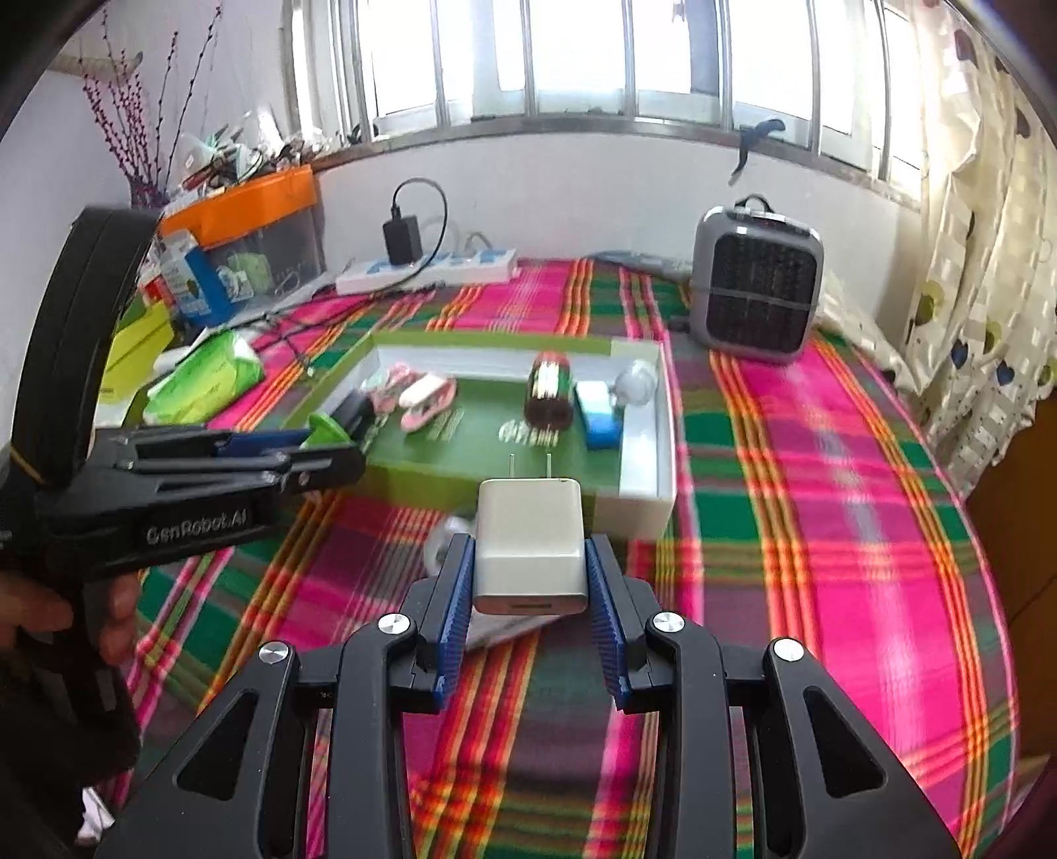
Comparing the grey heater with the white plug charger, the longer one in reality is the grey heater.
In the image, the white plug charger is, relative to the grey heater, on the left.
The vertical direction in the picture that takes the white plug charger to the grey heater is up.
